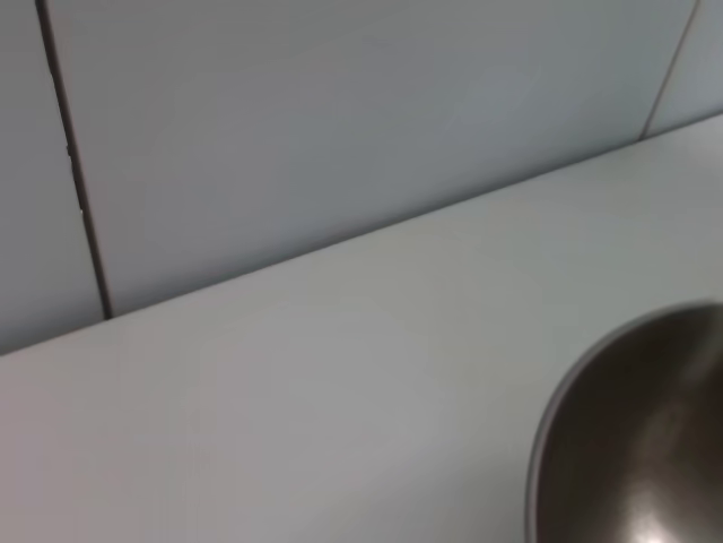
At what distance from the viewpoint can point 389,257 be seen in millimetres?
381

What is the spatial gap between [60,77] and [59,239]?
0.075 m

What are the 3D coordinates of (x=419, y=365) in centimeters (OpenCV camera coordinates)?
(3.1, 4.3, 32.5)

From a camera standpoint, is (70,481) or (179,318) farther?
(179,318)

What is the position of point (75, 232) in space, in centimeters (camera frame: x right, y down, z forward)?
(-12.4, -1.9, 30.9)

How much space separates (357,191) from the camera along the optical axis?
384mm

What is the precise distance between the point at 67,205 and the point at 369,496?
0.580 ft

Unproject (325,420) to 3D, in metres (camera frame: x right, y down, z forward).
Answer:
(-0.012, 0.063, 0.298)

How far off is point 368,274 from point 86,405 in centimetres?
15.3

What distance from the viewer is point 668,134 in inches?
19.91

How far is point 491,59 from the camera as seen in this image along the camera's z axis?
374 millimetres

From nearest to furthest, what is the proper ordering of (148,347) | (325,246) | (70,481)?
(70,481) → (148,347) → (325,246)

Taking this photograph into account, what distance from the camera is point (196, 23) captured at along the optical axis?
27.7 centimetres

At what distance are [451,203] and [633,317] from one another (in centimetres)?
13.1

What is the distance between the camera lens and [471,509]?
0.273 m

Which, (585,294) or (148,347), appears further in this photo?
(585,294)

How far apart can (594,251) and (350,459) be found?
0.202 m

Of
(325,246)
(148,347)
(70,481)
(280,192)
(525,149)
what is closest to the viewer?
(70,481)

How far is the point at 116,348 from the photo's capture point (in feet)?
1.047

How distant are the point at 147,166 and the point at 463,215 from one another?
191mm

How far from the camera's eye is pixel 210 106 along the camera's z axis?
0.996ft

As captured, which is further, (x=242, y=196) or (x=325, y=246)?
(x=325, y=246)

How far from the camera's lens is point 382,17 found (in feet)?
1.050
